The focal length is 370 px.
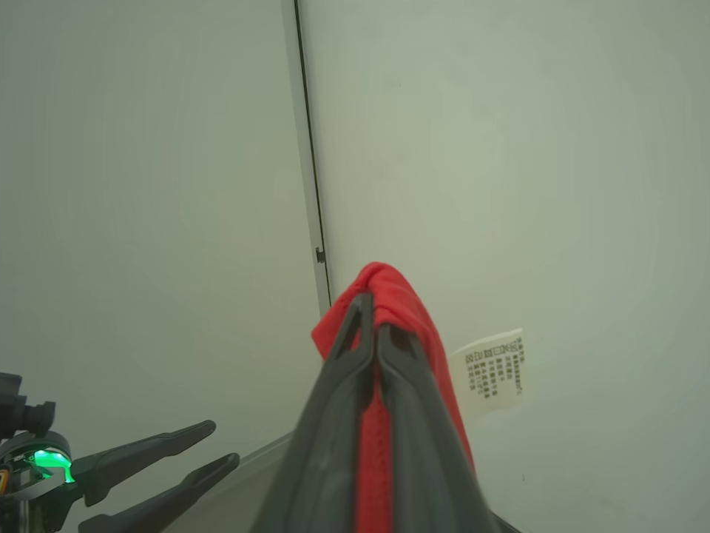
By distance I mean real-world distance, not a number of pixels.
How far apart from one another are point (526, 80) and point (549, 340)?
1.114ft

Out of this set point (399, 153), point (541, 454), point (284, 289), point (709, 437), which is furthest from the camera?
point (284, 289)

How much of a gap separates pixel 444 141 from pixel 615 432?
47.7cm

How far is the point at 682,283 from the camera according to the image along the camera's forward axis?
0.34m

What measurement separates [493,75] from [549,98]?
0.09 meters

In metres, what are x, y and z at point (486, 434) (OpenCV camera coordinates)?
(0.231, 0.297, 0.596)

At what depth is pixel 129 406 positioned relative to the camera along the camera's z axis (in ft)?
2.11

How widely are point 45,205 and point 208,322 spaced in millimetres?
304

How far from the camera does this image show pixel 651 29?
0.33 m

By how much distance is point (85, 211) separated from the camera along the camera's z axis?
0.61 m

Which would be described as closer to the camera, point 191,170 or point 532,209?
point 532,209

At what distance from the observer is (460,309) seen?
1.964 feet

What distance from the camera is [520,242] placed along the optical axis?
48.7cm

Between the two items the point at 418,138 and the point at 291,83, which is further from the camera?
the point at 291,83

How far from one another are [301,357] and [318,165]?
44.9 cm

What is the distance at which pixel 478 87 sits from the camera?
1.647 feet

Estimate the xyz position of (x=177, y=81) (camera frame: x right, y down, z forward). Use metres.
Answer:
(-0.302, -0.314, 0.665)

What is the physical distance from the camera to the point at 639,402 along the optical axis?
0.38 meters

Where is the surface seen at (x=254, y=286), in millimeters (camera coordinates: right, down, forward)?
(-208, 43, 773)

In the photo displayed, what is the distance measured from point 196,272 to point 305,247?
230 mm

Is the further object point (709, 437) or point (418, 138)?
point (418, 138)

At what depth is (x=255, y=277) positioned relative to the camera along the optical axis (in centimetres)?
77.3

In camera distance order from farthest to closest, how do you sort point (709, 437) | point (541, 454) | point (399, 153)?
point (399, 153) > point (541, 454) > point (709, 437)
